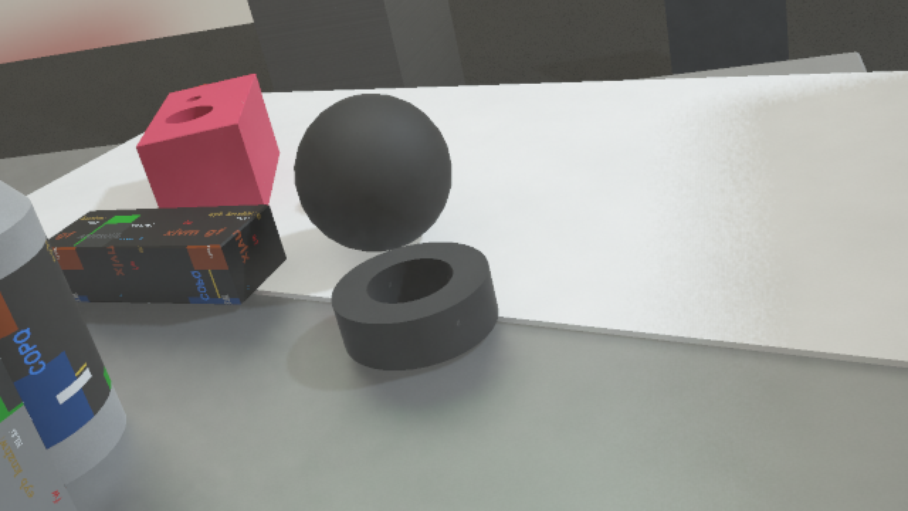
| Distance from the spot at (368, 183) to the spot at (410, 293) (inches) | 1.8 inches |
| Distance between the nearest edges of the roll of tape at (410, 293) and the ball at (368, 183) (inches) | 0.7 inches |
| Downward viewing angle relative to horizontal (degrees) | 26 deg |
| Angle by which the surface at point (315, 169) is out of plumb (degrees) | 27 deg |
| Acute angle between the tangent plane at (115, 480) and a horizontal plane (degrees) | 0 deg |
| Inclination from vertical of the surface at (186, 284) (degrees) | 0 deg |
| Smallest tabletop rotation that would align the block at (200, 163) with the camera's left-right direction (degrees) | 85 deg |
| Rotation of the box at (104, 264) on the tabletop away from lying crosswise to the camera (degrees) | 21 deg |
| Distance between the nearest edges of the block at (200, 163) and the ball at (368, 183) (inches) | 2.3 inches |
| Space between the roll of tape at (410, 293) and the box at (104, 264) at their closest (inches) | 2.3 inches |
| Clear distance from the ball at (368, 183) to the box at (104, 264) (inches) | 0.6 inches |
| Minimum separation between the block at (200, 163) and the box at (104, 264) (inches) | 1.0 inches |
